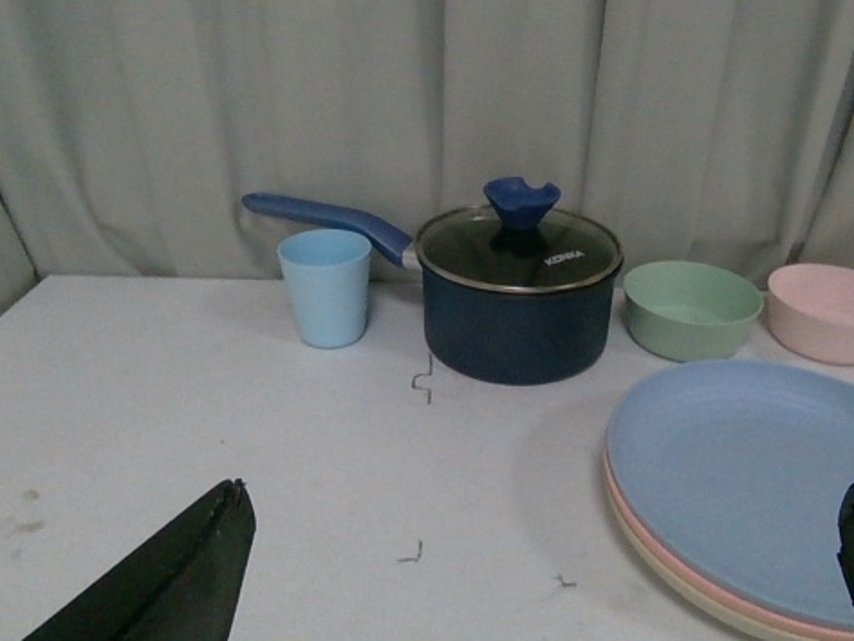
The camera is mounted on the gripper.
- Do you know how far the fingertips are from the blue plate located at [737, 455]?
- 42.5 centimeters
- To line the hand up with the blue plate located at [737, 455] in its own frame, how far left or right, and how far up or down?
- right 17.5 centimeters; down 24.3 centimeters
